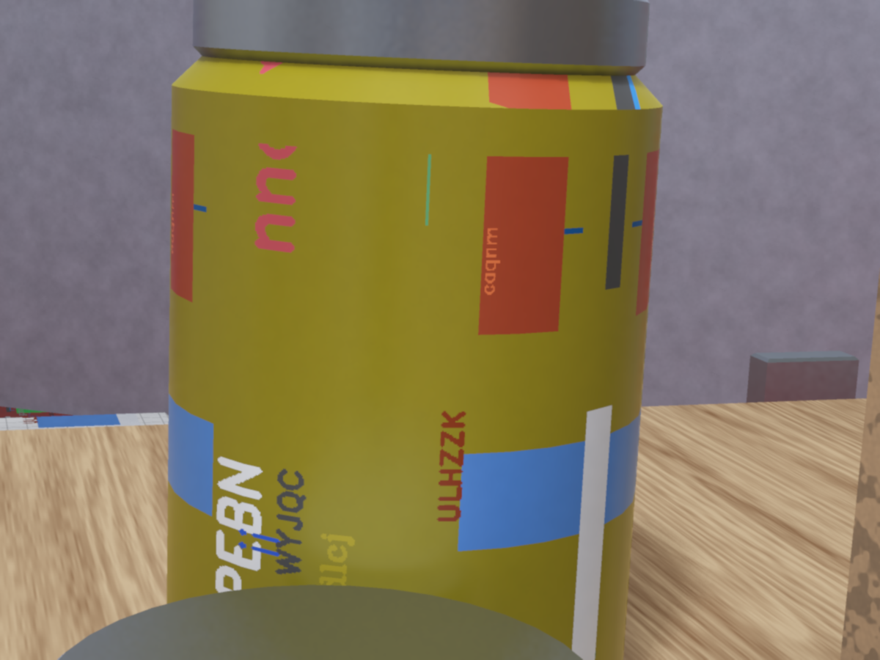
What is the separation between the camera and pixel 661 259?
10.849ft

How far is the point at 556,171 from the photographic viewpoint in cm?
24.1

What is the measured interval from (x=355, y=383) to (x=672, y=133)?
10.127 feet

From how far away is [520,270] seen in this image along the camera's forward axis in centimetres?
24.1

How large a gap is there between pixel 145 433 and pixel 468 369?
0.783ft

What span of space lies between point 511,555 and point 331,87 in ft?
0.271

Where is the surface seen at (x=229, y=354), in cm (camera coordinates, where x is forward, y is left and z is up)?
(25.1, 3.5, -0.4)

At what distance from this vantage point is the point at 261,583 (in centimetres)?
25.4

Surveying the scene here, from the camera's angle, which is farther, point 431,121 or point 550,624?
point 550,624

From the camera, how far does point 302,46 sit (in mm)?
238

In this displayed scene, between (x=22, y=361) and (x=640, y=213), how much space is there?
3.706 meters

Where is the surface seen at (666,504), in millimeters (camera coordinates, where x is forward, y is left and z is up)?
(412, -62, -48)

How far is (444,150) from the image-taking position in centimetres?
23.4

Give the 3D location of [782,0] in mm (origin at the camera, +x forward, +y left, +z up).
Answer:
(3143, -718, 690)

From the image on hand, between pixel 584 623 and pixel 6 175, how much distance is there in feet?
11.981

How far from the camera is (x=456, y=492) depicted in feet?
0.805

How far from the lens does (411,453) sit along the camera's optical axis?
0.243 meters

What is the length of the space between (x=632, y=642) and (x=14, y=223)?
3.610m

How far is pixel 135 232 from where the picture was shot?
3.650 metres
